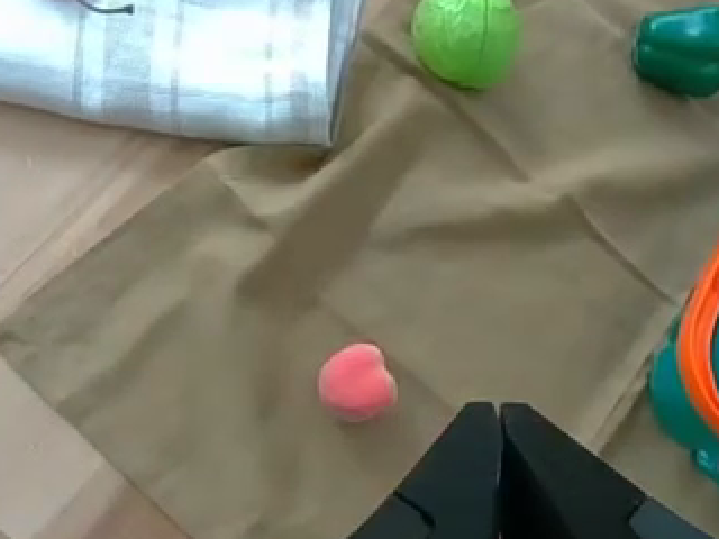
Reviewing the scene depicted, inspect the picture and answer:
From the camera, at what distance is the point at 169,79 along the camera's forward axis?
31.8cm

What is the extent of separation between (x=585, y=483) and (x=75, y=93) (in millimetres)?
292

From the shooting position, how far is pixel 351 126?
13.67 inches

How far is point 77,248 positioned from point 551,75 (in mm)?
246

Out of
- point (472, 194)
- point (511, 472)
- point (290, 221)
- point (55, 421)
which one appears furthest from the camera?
point (472, 194)

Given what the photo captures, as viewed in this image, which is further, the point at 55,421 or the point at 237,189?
the point at 237,189

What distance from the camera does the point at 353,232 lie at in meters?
0.34

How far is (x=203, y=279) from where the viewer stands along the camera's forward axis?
0.32 metres

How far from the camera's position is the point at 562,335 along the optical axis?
1.132ft

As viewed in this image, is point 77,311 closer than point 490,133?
Yes

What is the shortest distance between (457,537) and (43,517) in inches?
10.53

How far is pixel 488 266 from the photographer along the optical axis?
0.35 metres

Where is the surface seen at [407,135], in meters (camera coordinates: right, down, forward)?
(0.024, -0.063, 0.352)

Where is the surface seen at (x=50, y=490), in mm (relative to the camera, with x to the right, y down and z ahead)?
(-118, 86, 290)

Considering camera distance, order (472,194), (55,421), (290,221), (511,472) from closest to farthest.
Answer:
(511,472)
(55,421)
(290,221)
(472,194)

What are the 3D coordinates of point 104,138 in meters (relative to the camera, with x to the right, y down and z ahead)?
(-0.108, -0.056, 0.329)

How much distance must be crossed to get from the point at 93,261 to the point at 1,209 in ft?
0.14

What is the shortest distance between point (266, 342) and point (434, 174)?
114 millimetres

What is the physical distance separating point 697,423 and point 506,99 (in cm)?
18.4

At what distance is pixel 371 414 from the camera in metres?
0.30

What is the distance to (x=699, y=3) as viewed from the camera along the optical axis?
16.40 inches

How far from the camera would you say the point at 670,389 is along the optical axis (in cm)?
31.6

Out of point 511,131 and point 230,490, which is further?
point 511,131
